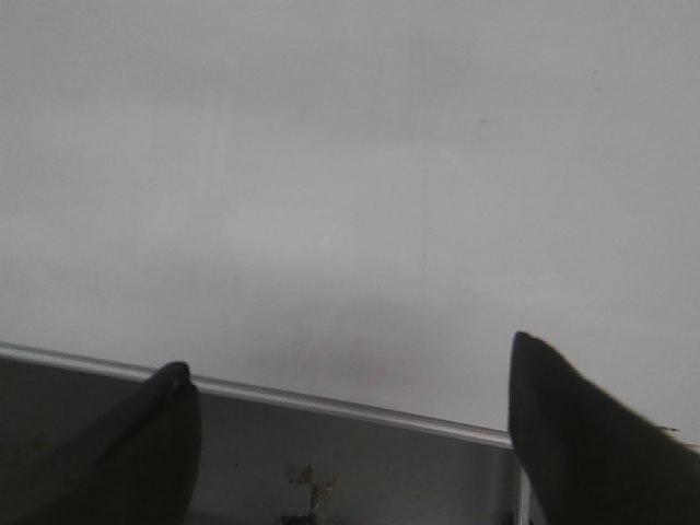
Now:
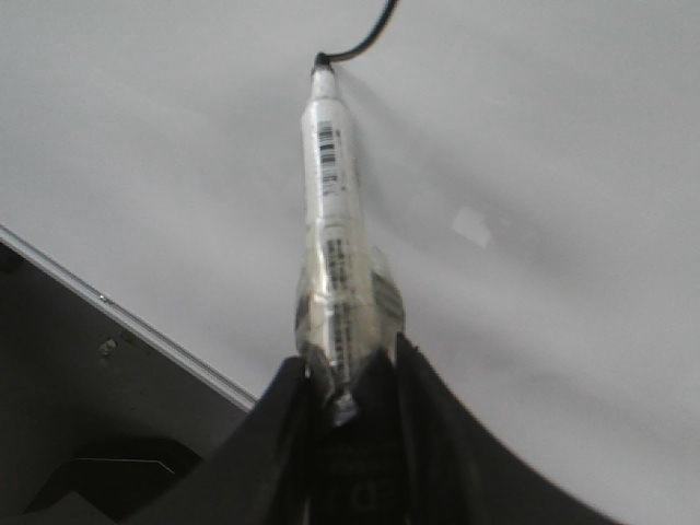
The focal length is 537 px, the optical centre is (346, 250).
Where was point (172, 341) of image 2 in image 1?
[24, 351]
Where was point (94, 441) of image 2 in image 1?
out of view
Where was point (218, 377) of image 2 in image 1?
[66, 361]
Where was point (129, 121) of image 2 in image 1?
out of view
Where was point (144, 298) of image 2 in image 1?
out of view
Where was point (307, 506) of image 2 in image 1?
on the gripper
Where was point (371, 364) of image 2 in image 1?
on the gripper
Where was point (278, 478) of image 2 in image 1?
on the gripper
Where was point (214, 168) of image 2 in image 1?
out of view
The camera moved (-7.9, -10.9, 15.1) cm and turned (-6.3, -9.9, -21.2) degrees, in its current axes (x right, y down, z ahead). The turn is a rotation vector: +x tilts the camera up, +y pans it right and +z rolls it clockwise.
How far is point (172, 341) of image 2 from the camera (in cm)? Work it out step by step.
In image 1: (24, 351)
Lens distortion: small
With the camera's turn undone = (24, 351) rotated by (6.3, 9.9, 21.2) degrees = (136, 190)
Disparity in y = 190 - 341 = -151 px
Pixels from centre = 190 - 250 = -60 px
Depth = (focal length * move down - pixels from centre * move ahead) / disparity = (537 * (-10.9) - (-60) * 15.1) / (-151) = (-5853.3 - (-906)) / (-151) = -4947.3 / (-151) = 32.8 cm
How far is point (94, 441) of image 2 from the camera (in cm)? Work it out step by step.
In image 1: out of view, so can't triangulate
Depth ≈ 96.1 cm
